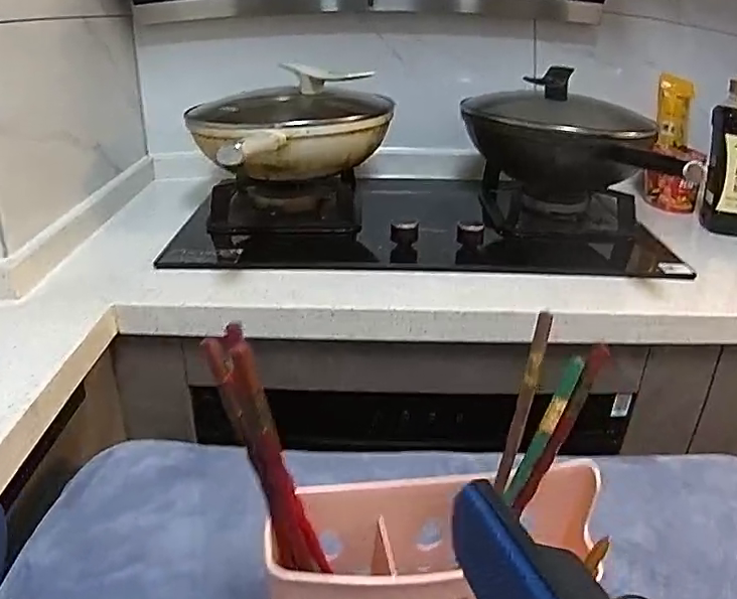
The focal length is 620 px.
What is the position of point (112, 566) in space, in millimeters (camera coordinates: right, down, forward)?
(-188, 206, 413)

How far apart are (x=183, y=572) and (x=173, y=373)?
14.71 inches

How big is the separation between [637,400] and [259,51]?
2.980 ft

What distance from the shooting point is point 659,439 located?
31.88 inches

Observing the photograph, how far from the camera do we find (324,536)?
1.066 ft

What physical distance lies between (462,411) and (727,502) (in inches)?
14.42

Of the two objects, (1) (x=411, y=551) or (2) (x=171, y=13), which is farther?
(2) (x=171, y=13)

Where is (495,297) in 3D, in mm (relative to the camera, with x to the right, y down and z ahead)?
(154, -3, 737)

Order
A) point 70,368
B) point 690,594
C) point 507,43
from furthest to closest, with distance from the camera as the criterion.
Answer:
point 507,43, point 70,368, point 690,594

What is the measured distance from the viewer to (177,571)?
0.417 meters

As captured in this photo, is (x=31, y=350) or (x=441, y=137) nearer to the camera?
(x=31, y=350)

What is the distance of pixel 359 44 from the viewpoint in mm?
1133

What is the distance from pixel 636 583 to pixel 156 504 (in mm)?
404

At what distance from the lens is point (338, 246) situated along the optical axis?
2.815 feet

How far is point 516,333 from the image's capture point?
2.352ft

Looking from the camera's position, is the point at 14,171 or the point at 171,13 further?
the point at 171,13

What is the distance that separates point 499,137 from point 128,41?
73.2cm

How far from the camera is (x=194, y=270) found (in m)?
0.794

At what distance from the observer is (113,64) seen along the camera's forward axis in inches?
39.96

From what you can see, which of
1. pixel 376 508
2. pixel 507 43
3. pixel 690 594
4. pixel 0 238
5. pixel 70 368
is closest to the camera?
pixel 376 508

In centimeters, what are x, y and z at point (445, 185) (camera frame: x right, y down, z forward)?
(14.9, -21.1, 115.1)

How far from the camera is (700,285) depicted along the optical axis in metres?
0.790

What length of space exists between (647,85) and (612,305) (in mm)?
690
